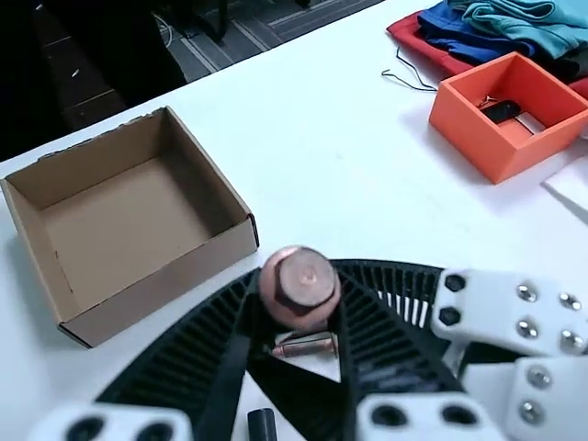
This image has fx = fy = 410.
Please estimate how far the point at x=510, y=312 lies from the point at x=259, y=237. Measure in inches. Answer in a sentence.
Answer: The distance separating the point at x=510, y=312 and the point at x=259, y=237 is roughly 10.6 inches.
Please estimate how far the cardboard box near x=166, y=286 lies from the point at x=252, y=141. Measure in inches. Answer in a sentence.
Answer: The distance separating the cardboard box near x=166, y=286 and the point at x=252, y=141 is roughly 7.1 inches.
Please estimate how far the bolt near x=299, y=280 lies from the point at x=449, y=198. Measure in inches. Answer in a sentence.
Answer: The distance separating the bolt near x=299, y=280 and the point at x=449, y=198 is roughly 12.1 inches.
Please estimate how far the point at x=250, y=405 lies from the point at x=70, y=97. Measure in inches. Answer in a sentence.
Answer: The distance separating the point at x=250, y=405 and the point at x=70, y=97 is roughly 42.6 inches.
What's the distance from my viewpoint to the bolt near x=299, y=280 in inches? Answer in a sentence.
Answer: The bolt near x=299, y=280 lies at roughly 4.3 inches from the camera.
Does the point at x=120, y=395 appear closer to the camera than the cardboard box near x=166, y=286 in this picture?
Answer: Yes.
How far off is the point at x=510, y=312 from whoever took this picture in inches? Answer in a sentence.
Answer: The depth at the point at x=510, y=312 is 4.2 inches.
